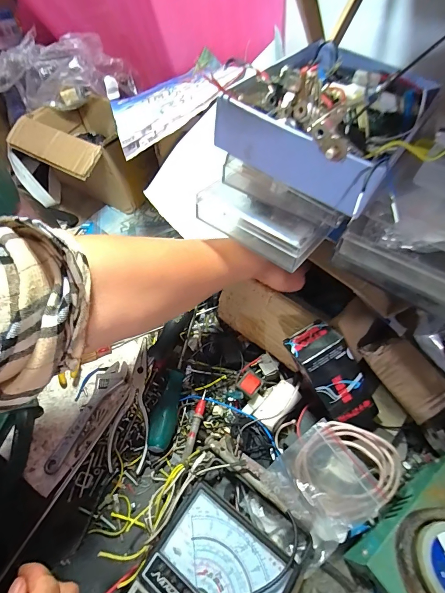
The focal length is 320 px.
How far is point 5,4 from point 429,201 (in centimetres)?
101.3

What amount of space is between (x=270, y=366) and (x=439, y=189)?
26.5cm

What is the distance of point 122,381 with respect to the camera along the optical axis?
16.77 inches

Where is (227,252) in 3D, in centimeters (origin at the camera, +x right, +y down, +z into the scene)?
(0.5, -4.6, 34.0)

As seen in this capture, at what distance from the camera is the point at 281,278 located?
0.386 meters

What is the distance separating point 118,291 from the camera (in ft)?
0.847

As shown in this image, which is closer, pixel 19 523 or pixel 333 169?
pixel 333 169

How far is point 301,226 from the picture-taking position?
0.270 meters

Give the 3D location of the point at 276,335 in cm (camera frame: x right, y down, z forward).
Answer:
(6.8, 4.9, 40.3)

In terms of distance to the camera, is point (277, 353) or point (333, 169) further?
point (277, 353)

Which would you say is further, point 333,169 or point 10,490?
point 10,490

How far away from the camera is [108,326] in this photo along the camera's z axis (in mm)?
258

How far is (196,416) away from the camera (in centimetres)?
38.3

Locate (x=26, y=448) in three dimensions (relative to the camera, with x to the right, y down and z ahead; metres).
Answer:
(-0.229, 0.178, 0.378)

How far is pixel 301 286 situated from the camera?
0.411 metres

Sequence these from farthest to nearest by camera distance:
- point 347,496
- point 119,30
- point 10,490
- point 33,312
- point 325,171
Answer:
point 119,30
point 10,490
point 347,496
point 325,171
point 33,312

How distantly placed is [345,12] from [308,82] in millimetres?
225

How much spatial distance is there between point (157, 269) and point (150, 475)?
24.2 centimetres

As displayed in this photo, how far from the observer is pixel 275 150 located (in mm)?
237

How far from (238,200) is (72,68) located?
1.668 ft

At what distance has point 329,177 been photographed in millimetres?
225

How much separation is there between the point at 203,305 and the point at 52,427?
0.843 feet

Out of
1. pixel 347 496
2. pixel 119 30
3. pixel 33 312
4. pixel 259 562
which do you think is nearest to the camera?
pixel 33 312
